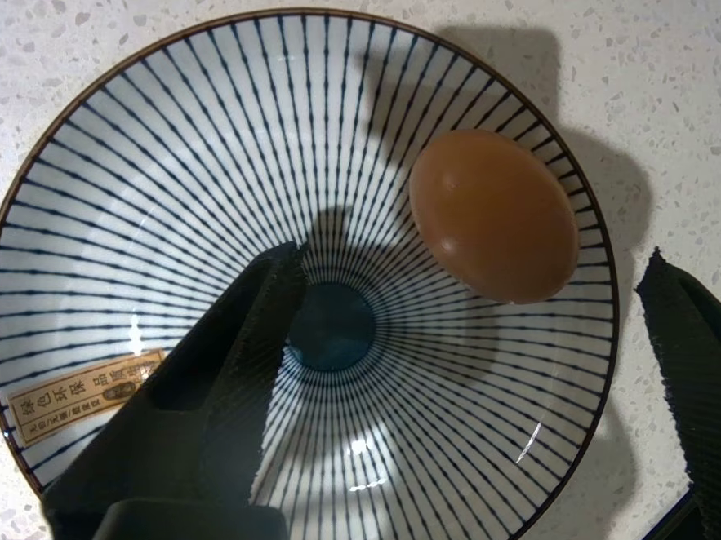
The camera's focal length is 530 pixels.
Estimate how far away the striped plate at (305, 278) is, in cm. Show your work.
Physical size: about 18.2 cm
Opposite edges: (1, 209), (617, 349)
Size in pixels = sqrt((617 - 1)^2 + (349 - 209)^2) = 632 px
Distance from the camera = focal length * physical size / size in pixels = 530 * 18.2 / 632 = 15.3 cm
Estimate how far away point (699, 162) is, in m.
0.20
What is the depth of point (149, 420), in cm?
7.5
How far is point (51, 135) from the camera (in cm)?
13.5
